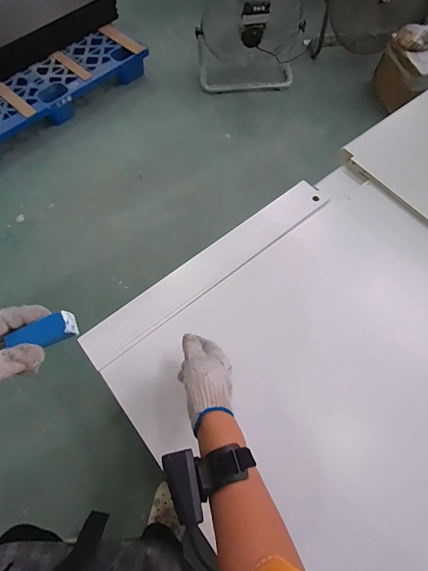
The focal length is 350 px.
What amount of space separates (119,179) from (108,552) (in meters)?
1.571

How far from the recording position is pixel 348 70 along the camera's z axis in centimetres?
226.4

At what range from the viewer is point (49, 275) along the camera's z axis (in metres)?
1.542

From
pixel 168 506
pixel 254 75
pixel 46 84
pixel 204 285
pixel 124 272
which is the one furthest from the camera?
pixel 254 75

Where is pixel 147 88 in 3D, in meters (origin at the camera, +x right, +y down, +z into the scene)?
(-0.399, -1.185, 2.056)

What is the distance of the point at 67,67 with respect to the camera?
75.99 inches

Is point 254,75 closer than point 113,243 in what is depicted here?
No

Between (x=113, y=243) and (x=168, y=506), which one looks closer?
(x=168, y=506)

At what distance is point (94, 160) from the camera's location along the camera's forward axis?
180.2cm

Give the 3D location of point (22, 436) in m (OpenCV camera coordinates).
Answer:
(-0.661, 0.521, 1.217)

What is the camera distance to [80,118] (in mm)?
1899

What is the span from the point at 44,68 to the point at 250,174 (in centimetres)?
133.7

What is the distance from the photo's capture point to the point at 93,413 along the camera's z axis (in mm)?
1275

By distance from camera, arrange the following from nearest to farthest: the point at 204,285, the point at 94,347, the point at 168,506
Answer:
the point at 94,347, the point at 204,285, the point at 168,506

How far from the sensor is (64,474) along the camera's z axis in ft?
3.990

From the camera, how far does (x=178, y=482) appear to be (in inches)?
15.26

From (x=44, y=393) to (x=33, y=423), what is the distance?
0.333 feet

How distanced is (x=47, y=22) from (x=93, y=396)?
2.014m

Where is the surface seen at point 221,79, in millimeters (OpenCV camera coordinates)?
(47, -1304, 2176)

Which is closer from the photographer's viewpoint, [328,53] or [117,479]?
[117,479]

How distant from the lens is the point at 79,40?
2.031 metres

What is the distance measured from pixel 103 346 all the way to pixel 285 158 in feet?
4.929
